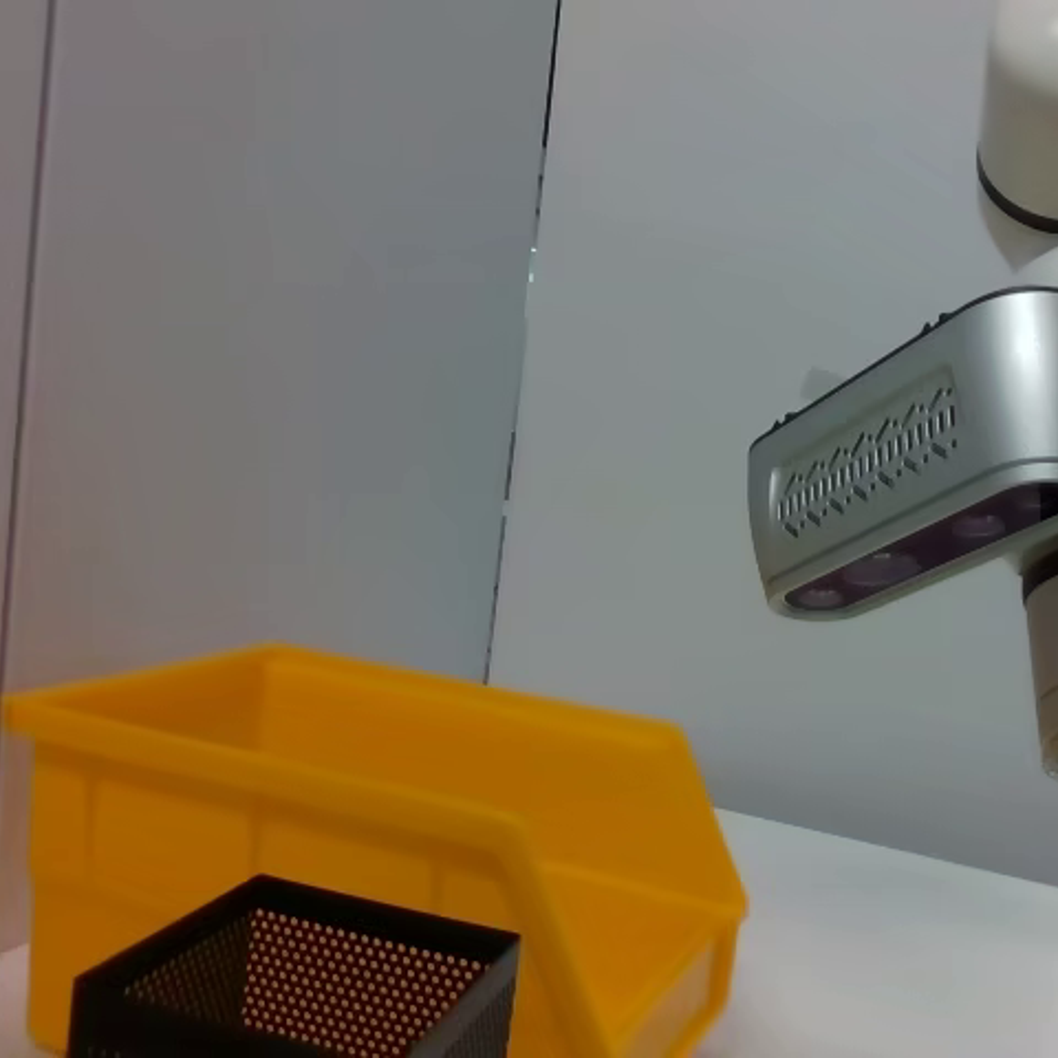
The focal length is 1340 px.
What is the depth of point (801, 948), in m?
0.611
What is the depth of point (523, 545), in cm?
89.1
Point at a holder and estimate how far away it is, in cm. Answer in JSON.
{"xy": [298, 990], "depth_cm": 33.7}
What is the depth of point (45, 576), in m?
0.512
